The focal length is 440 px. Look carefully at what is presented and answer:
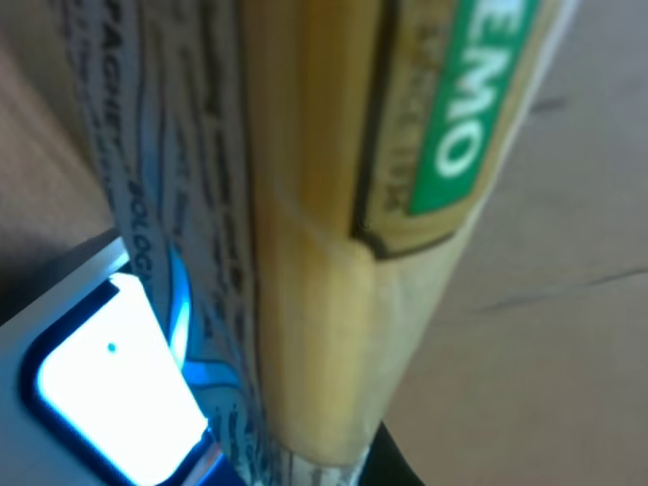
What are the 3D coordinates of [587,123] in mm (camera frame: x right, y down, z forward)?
(122, -55, 202)

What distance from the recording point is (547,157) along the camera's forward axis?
21.3cm

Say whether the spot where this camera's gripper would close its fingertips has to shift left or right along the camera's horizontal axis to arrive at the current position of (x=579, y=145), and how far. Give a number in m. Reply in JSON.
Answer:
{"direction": "right", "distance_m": 0.122}

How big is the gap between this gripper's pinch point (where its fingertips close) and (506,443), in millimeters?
272

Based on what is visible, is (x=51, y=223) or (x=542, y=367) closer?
(x=51, y=223)

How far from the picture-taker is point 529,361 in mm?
271

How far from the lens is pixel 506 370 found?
28.1 centimetres

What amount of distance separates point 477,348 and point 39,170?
26.7 centimetres

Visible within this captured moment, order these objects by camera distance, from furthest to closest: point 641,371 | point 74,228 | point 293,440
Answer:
1. point 641,371
2. point 74,228
3. point 293,440

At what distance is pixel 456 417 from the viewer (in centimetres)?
31.3

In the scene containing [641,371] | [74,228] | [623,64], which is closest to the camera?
[623,64]

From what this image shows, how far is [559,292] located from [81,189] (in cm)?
26.6

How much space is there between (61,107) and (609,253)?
11.83 inches

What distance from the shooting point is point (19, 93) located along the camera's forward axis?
21.4cm

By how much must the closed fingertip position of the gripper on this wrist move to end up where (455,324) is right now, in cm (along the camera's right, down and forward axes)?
(8.4, 1.7, 18.2)

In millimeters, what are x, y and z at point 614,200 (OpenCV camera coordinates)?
(142, -21, 213)

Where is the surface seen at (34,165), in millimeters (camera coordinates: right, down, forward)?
(-141, -38, 209)

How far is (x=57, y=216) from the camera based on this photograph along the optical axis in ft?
0.697

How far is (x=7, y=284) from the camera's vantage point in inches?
7.13

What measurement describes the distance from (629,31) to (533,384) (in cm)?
20.1

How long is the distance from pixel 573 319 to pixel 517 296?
1.29 inches

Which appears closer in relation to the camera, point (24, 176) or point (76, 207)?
point (24, 176)

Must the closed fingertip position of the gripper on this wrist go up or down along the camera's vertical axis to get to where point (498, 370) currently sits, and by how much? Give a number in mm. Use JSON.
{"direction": "down", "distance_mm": 48}

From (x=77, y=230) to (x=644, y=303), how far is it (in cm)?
29.9

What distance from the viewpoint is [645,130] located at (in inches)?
7.73

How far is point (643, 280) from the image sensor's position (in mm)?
228

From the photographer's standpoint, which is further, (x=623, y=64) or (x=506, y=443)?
(x=506, y=443)
